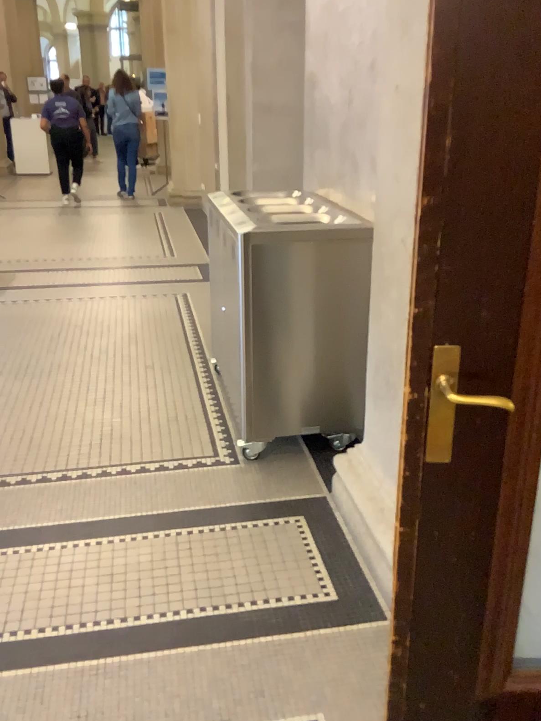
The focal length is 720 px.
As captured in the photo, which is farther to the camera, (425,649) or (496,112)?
(425,649)

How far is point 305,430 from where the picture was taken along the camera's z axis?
312 centimetres

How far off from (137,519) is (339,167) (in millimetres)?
1787

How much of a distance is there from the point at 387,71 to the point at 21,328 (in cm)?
343

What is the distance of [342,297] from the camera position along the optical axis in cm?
290

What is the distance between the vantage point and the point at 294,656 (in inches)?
81.2

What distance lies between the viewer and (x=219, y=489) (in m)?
2.94

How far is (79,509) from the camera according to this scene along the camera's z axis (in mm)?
2783

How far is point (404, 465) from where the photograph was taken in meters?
1.38

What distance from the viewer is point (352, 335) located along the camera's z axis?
2948 millimetres

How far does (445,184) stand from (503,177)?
99mm

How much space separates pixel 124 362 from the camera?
4278mm

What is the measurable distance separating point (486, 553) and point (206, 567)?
4.06ft

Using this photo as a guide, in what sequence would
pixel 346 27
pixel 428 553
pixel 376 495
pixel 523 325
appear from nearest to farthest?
pixel 523 325
pixel 428 553
pixel 376 495
pixel 346 27

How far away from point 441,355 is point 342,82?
7.51ft

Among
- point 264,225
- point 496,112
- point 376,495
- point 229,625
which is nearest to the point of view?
point 496,112

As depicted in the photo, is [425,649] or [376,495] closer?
[425,649]

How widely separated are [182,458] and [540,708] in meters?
1.89

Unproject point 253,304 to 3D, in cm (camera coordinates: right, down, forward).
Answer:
(-6, -22, 285)

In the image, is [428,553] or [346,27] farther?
[346,27]

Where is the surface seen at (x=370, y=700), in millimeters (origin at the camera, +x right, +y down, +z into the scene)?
(261, 891, 1893)

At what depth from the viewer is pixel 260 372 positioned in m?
2.96

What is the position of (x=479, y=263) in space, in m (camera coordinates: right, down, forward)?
(0.36, -0.17, 1.25)
